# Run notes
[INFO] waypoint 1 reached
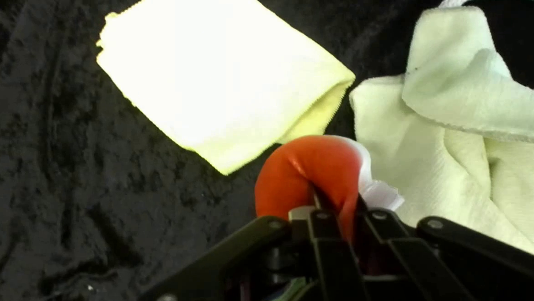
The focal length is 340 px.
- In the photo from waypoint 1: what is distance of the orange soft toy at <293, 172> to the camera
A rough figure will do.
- 0.16 m
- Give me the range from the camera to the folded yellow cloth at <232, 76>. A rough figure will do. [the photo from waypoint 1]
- 0.27 m
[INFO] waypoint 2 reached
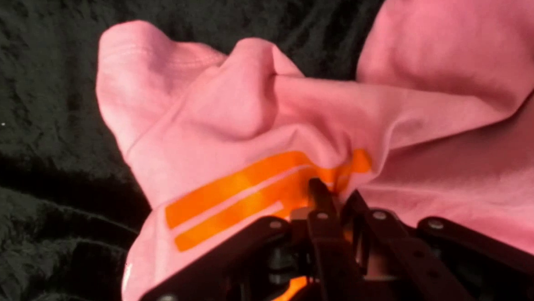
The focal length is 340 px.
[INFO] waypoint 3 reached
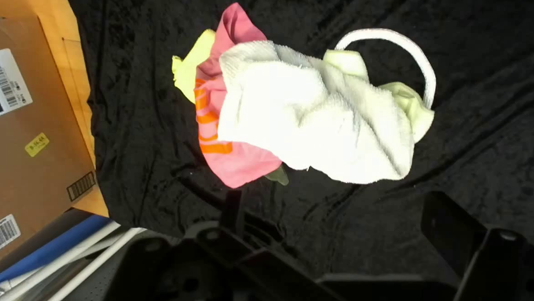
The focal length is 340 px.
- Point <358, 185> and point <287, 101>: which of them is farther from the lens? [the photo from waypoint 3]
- Point <358, 185>
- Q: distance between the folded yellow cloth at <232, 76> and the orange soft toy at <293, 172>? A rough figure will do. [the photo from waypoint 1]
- 0.13 m
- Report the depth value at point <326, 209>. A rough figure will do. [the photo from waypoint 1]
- 0.14 m
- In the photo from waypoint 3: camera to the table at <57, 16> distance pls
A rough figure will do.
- 0.65 m
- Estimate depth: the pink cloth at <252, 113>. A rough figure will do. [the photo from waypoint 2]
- 0.15 m
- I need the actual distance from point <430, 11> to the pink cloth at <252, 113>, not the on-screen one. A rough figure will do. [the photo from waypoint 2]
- 0.09 m
